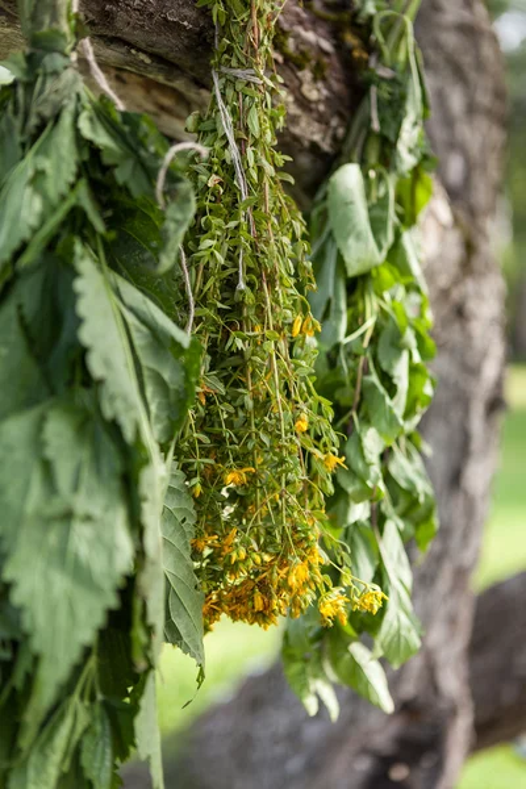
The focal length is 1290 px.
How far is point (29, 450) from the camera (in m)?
0.526
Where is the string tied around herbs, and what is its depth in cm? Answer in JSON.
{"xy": [162, 205], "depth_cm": 56.8}
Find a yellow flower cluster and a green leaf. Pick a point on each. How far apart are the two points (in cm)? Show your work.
Yellow flower cluster: at (258, 577), depth ≈ 64.6 cm
Green leaf: at (180, 572), depth ≈ 64.7 cm
Offset across the image ≈ 3.9 cm
Depth offset = 64.7 - 64.6 = 0.1 cm
Total distance = √(offset across the image² + depth offset²) = √(3.9² + 0.1²) = 3.9 cm
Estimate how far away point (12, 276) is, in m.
0.562
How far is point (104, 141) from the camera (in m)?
0.572
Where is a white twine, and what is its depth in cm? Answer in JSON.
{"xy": [236, 166], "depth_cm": 67.4}
